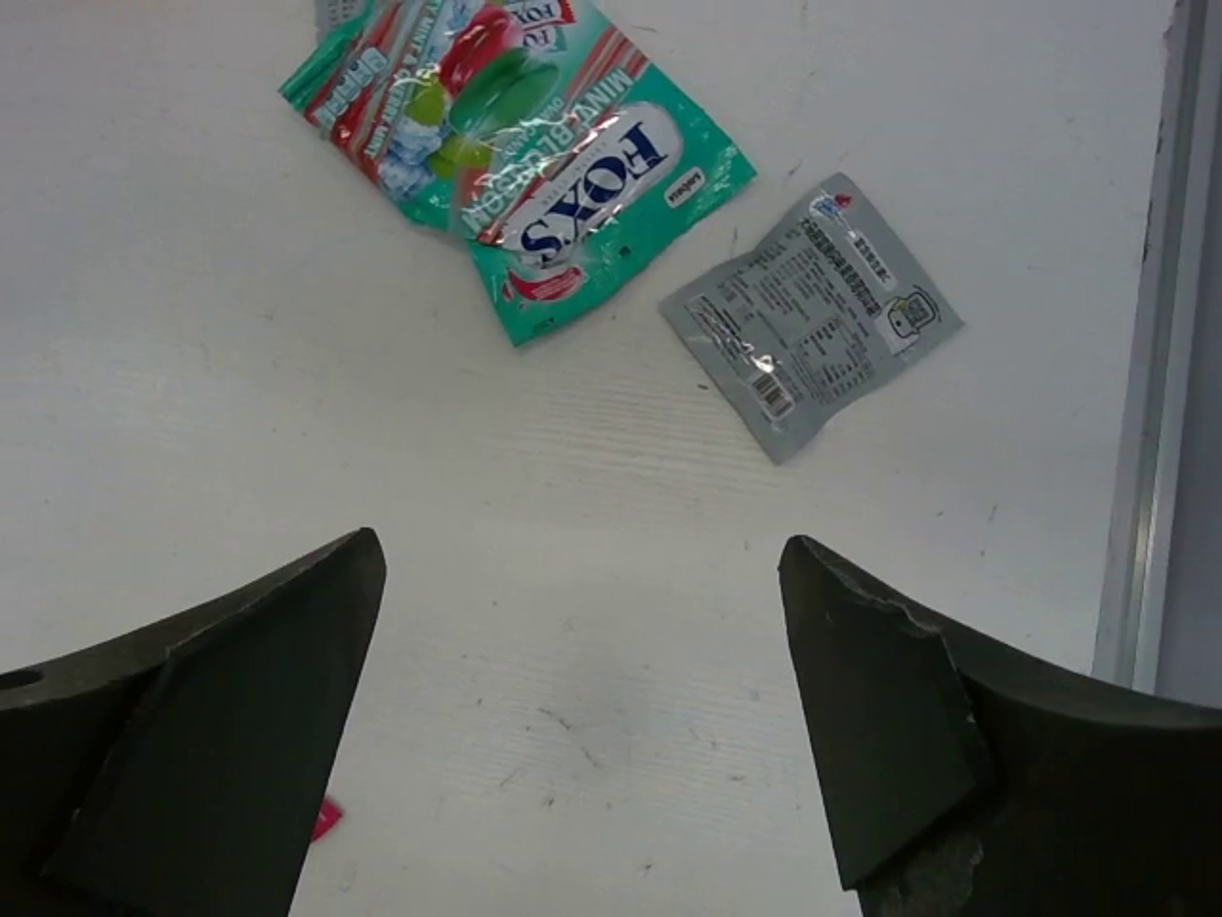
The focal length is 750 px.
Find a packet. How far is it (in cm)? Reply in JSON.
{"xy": [816, 316], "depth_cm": 33.2}
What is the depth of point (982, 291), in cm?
34.0
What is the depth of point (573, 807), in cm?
32.8
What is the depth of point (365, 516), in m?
0.337
